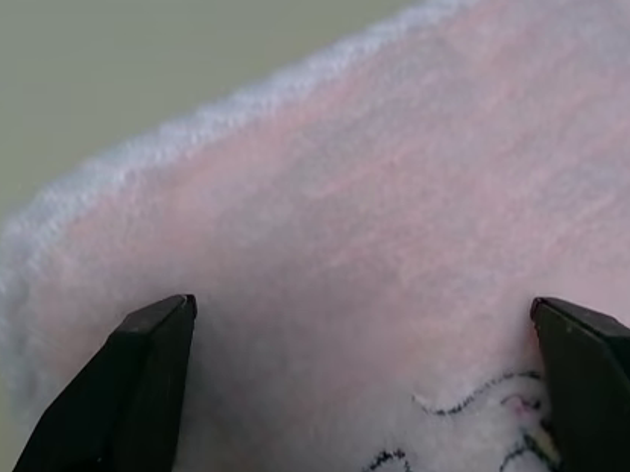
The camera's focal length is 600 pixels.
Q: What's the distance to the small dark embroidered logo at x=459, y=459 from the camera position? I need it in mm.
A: It's roughly 115 millimetres from the lens.
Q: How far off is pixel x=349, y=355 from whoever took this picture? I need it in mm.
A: Estimated at 124 millimetres.
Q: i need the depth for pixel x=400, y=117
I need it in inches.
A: Close to 6.2 inches.
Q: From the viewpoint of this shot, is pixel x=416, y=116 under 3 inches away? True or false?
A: false
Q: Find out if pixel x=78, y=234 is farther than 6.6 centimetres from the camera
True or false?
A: true
